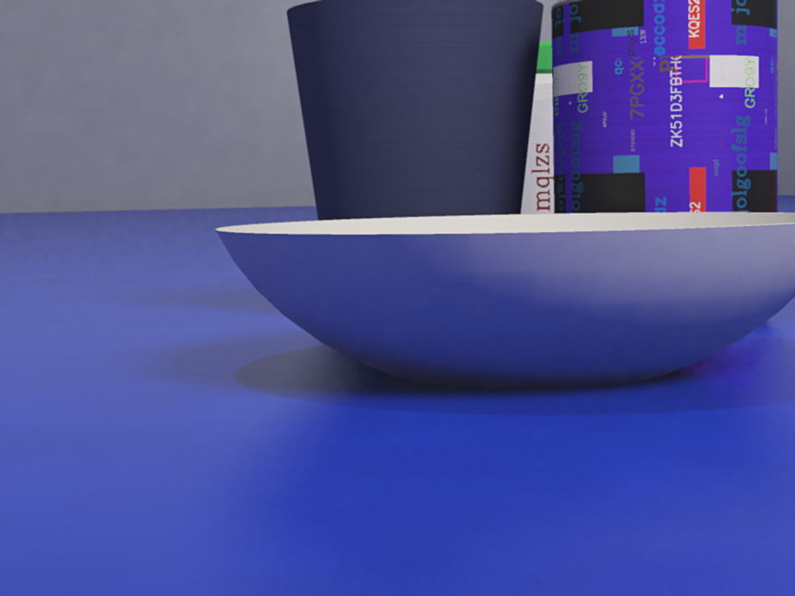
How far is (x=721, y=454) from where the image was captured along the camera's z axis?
0.813 ft

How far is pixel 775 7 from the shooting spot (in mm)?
462

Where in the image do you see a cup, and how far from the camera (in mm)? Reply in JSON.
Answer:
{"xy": [416, 104], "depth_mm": 473}

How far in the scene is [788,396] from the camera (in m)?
0.312

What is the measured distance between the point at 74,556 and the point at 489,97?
1.043ft

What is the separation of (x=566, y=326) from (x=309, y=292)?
0.059 m

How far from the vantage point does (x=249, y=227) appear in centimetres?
38.5

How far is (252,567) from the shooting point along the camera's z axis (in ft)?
0.593

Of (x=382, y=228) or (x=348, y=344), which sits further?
(x=382, y=228)

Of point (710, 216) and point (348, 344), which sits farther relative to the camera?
point (710, 216)

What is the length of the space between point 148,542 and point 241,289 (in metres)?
0.486

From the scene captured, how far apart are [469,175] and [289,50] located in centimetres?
301.2

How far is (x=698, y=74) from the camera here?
0.442 m

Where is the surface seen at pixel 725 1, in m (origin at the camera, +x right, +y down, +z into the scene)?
(0.102, -0.092, 0.443)

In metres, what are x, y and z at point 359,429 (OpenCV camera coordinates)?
(-0.008, 0.026, 0.281)

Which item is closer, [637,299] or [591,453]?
[591,453]

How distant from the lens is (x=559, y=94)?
0.471 metres

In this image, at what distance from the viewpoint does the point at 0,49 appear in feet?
11.110
